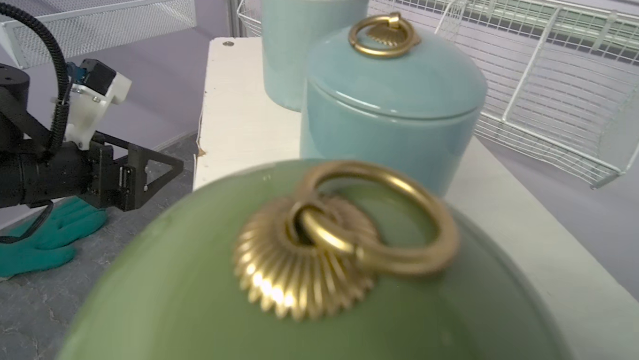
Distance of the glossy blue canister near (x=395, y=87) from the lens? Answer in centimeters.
Maybe 10.8 centimeters.
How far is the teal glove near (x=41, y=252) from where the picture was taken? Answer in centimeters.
Approximately 49.8 centimeters.
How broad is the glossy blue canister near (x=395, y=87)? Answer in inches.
About 2.5 inches, judging by the image.
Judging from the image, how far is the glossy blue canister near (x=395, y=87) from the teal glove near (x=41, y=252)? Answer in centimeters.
Looks like 62.2 centimeters.
